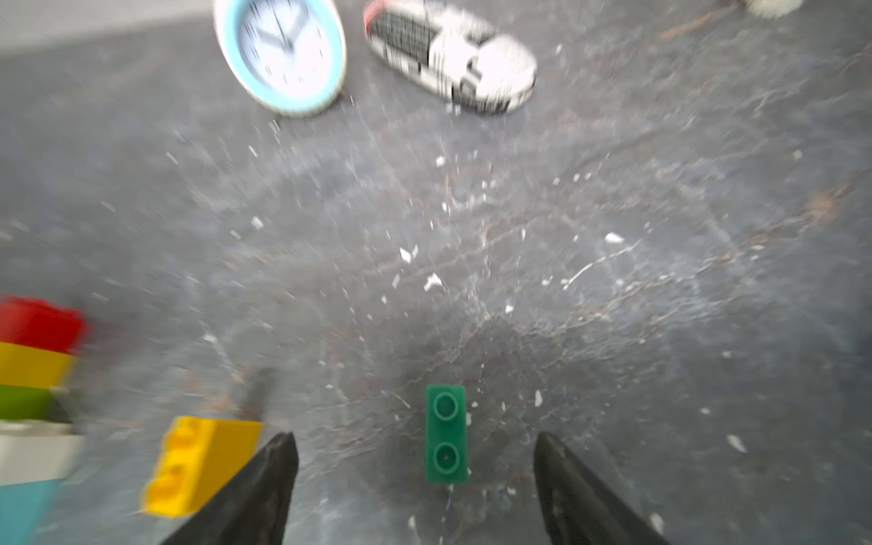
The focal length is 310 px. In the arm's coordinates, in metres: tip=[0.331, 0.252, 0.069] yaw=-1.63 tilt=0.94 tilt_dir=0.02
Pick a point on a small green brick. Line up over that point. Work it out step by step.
Small green brick: at (446, 434)
Where the gripper would land: (427, 446)
Offset right in the image ≈ 0.007 m
Offset up in the image ≈ 0.003 m
Image right, in the arm's axes = (cos(yaw), sin(yaw)) = (cos(-1.63), sin(-1.63)) = (-0.059, -0.998)
Image up, in the arm's axes = (-sin(yaw), cos(yaw)) = (0.998, -0.059)
Move = offset right * image right + offset up * image up = 0.007 * (-0.059, -0.998) + 0.003 * (0.998, -0.059) = (0.003, -0.007) m
Target = tip + move = (0.331, 0.252) + (0.003, -0.007) = (0.334, 0.245) m
Length of the move = sqrt(0.003^2 + (-0.007)^2) = 0.008 m
Lined up to begin with (within 0.02 m)? 0.008 < 0.02, so yes
